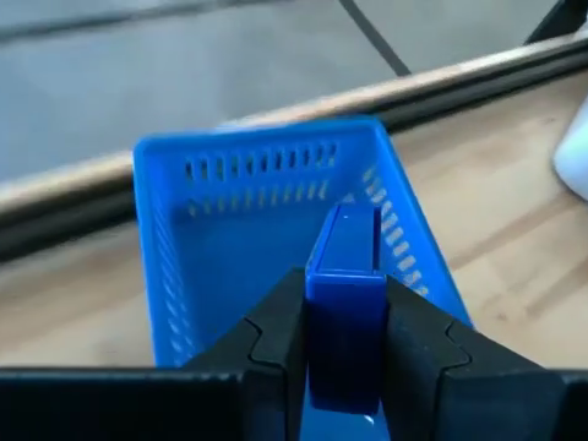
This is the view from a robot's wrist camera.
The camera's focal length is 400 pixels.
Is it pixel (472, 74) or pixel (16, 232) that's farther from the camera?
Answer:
Pixel (472, 74).
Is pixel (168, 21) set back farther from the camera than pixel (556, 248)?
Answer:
Yes.
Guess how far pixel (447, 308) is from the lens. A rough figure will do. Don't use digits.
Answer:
One hundred sixty-nine millimetres.
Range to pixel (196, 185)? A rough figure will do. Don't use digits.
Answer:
Two hundred fourteen millimetres.
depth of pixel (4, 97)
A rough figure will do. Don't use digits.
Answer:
One thousand one hundred seventy-one millimetres.
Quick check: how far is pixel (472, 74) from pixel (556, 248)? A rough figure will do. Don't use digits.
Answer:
One hundred sixty-six millimetres.
